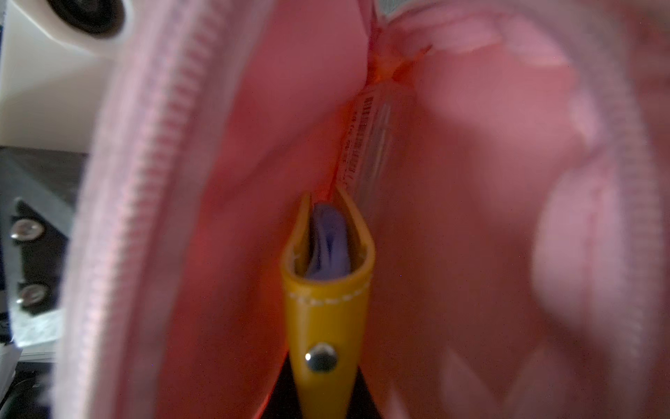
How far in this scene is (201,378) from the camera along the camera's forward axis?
2.51 inches

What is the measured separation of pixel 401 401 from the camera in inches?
3.17

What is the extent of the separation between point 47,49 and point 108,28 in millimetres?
21

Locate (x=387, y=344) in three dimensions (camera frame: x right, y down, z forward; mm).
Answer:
(23, 45, 84)

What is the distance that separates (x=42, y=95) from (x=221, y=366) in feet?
0.390

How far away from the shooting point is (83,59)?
0.093 metres

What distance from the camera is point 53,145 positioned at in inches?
3.96

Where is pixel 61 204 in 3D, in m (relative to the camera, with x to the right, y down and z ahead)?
(-0.079, -0.001, 0.071)

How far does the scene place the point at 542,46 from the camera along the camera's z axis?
0.046 meters

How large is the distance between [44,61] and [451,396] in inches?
6.78

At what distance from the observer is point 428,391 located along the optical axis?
0.064m

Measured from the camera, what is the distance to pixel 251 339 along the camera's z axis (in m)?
0.077

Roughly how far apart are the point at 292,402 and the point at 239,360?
1.06 inches

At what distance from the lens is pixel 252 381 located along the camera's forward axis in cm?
7.5

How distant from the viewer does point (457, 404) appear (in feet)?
0.201

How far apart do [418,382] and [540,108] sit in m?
0.070

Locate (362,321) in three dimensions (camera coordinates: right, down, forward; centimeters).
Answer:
(1.0, 2.5, 5.7)
